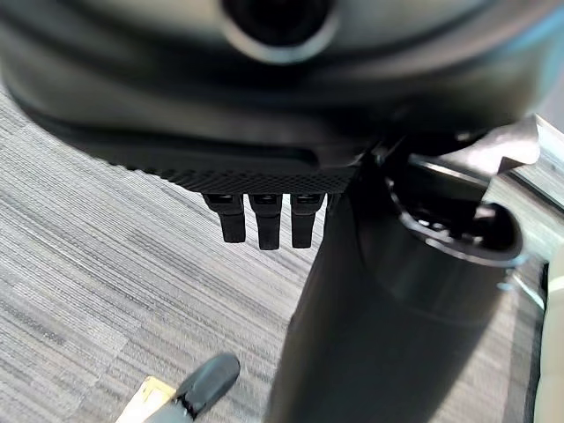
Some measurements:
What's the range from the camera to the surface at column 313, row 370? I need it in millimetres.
Roughly 93 mm from the viewpoint.
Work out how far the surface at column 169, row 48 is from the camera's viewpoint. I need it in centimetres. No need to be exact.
It's roughly 5 cm from the lens.
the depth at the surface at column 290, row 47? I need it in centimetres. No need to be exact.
5 cm or so.
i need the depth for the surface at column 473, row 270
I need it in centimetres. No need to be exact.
It's roughly 6 cm from the lens.
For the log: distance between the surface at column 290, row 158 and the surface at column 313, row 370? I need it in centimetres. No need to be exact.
Best guess: 7 cm.
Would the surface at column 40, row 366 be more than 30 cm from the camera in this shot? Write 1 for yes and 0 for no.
1
